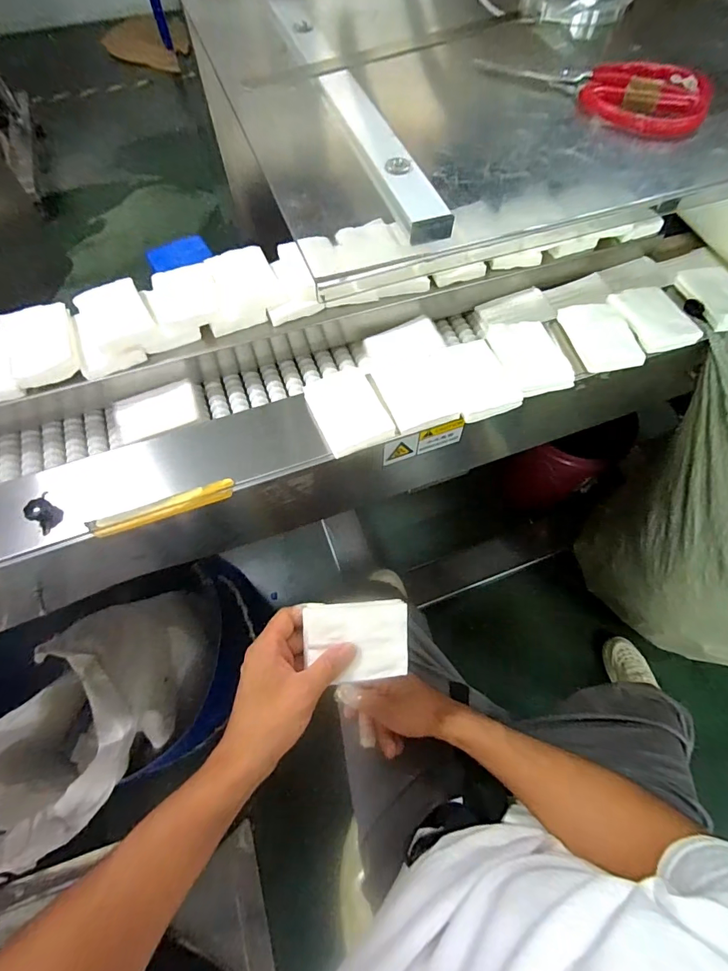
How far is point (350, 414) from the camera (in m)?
0.485
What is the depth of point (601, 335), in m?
0.532
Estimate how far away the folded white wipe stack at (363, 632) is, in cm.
42.8
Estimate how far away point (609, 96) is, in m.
0.356
